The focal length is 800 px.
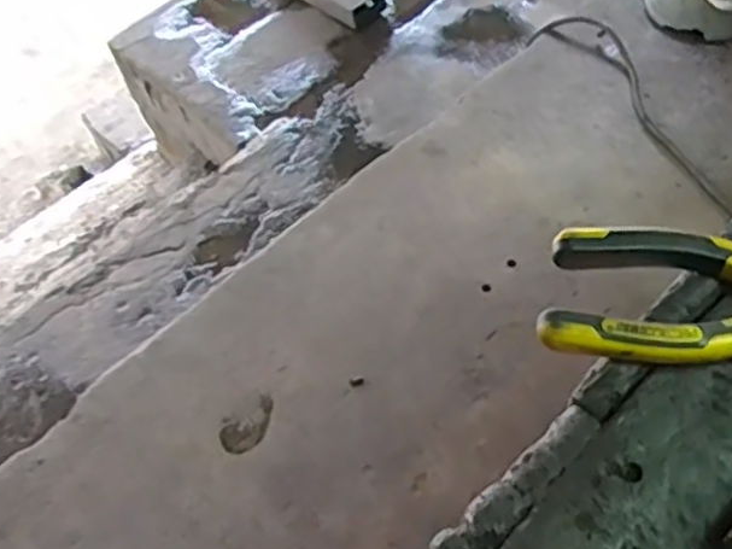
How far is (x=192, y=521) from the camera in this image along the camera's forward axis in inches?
50.54

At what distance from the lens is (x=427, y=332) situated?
1396 mm

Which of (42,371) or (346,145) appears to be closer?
(42,371)

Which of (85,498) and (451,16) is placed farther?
(451,16)

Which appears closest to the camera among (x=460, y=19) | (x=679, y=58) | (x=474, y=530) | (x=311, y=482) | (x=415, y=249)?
(x=474, y=530)

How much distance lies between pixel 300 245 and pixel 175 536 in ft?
1.831

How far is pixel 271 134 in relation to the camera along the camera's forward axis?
2.206 metres

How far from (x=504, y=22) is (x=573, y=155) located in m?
1.019

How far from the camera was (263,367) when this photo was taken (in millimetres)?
1427

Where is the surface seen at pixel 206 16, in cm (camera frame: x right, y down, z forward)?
(-51.5, -85.4, 271.3)

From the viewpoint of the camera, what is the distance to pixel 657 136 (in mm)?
1587

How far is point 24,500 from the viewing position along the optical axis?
4.442ft

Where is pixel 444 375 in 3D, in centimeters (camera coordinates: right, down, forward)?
(13.4, 16.9, 135.2)

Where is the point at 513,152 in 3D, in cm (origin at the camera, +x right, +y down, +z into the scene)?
(29.0, -24.0, 154.7)

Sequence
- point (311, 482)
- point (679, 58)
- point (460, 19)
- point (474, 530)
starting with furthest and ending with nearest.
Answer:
point (460, 19) > point (679, 58) > point (311, 482) > point (474, 530)

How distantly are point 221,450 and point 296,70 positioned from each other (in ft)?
4.339

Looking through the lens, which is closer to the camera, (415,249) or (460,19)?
(415,249)

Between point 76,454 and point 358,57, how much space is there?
1.362m

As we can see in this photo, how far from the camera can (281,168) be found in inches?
83.95

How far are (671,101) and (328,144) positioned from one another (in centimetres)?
91.1

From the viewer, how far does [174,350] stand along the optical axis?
148.1 cm

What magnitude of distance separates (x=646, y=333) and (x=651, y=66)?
1588mm

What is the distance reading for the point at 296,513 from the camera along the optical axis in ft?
4.143
